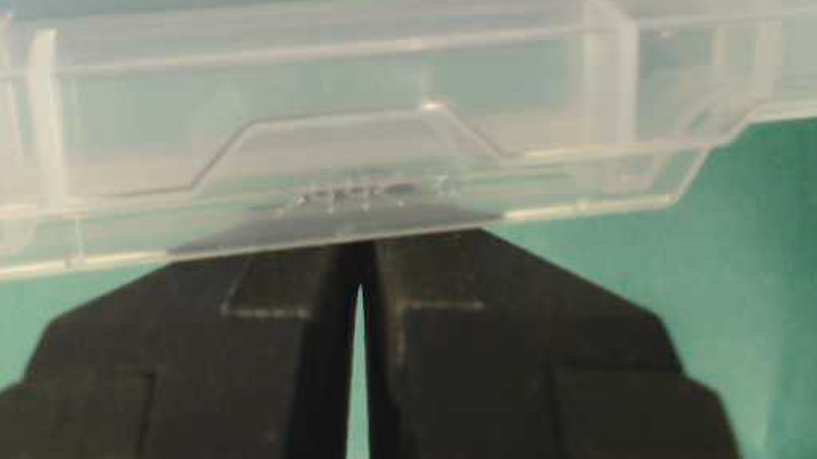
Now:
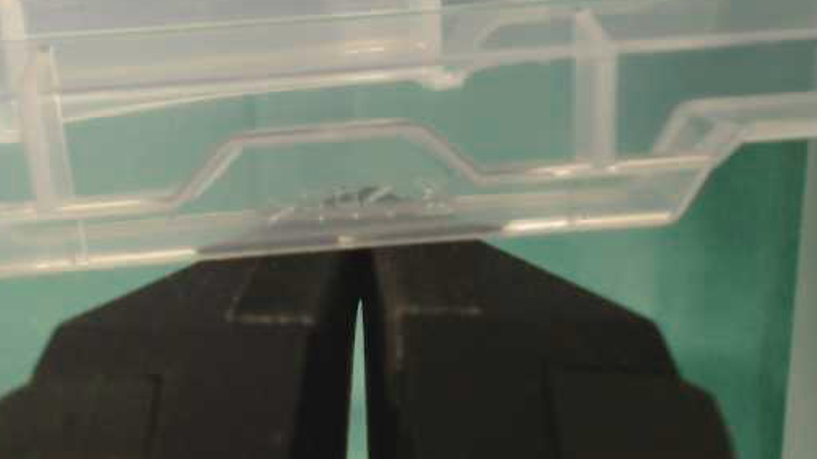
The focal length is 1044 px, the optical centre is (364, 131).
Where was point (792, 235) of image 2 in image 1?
out of view
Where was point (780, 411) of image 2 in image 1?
out of view
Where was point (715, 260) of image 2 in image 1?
out of view
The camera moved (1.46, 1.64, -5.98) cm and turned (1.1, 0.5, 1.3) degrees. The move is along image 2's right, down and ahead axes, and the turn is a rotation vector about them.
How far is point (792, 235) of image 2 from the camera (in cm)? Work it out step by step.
Match in image 1: out of view, so can't triangulate
Depth by eye ≈ 36.5 cm
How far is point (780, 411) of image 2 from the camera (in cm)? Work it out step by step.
Match in image 1: out of view, so can't triangulate
Depth by eye ≈ 38.6 cm
